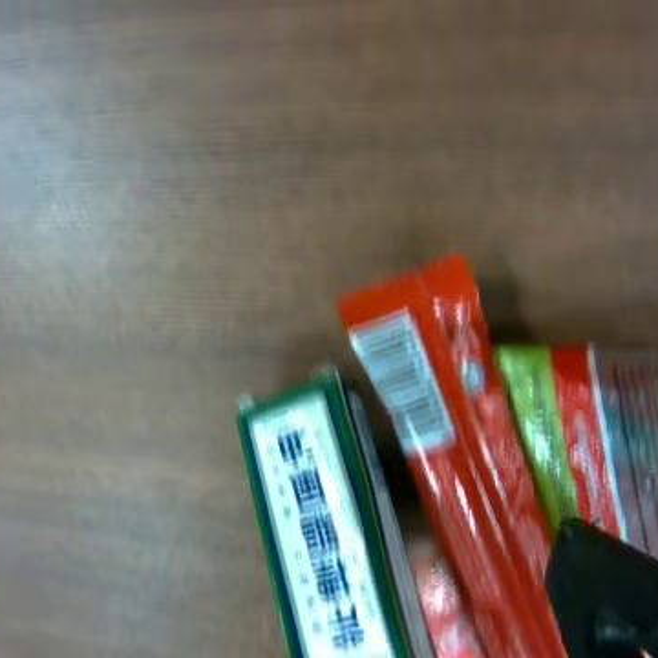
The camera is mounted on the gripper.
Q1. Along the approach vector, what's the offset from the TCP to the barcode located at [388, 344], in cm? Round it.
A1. 6cm or so.

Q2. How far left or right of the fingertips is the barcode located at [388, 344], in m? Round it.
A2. It's 0.03m right.

